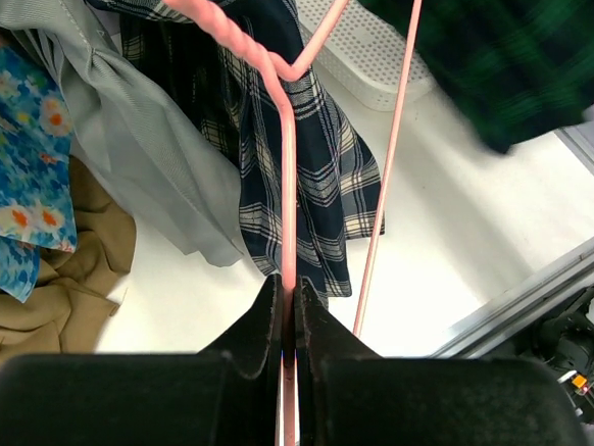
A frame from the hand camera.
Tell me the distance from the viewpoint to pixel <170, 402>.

About 3 cm.

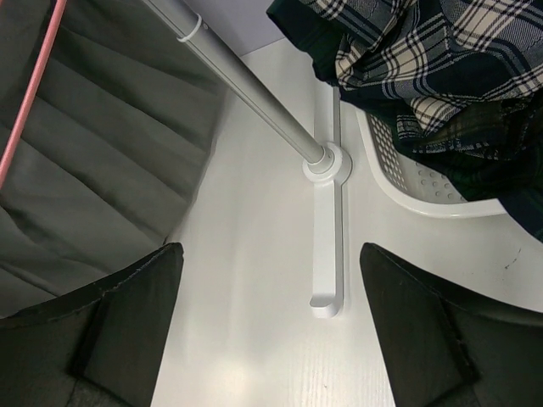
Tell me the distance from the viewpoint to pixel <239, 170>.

About 52 cm.

